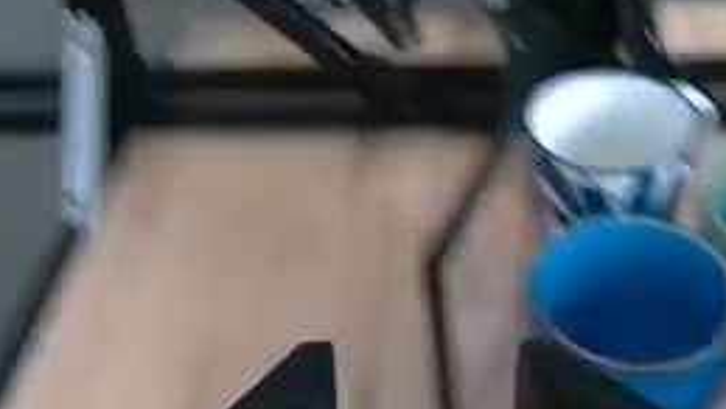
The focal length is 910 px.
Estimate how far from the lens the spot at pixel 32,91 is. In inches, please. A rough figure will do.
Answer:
30 inches
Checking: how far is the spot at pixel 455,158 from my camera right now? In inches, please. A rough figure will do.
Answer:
27 inches
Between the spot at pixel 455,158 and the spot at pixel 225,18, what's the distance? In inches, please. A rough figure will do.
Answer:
11 inches
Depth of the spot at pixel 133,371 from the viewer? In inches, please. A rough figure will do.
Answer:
22 inches
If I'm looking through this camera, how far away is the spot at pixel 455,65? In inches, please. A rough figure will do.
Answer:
29 inches
